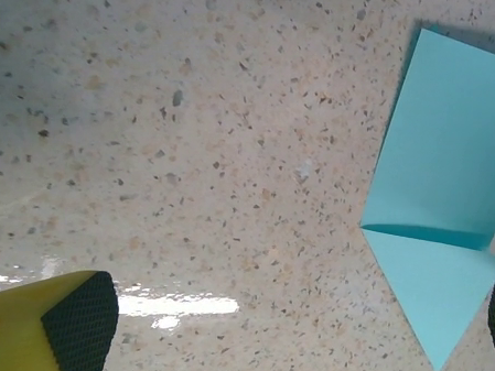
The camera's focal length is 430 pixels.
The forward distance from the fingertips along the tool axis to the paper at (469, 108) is 152 mm.
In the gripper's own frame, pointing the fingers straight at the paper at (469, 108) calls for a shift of 91 mm to the right and 21 mm down.
